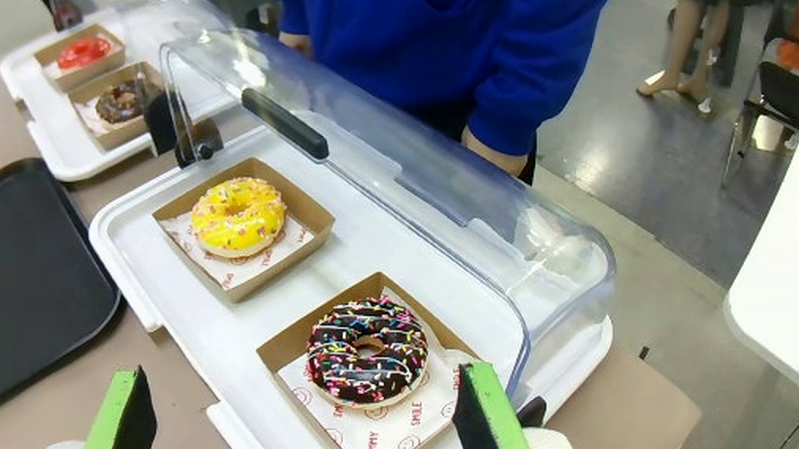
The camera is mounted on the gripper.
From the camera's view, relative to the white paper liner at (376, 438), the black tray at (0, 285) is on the left.
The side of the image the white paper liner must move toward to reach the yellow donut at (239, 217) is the left.
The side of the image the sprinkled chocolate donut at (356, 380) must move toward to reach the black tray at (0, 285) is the left.
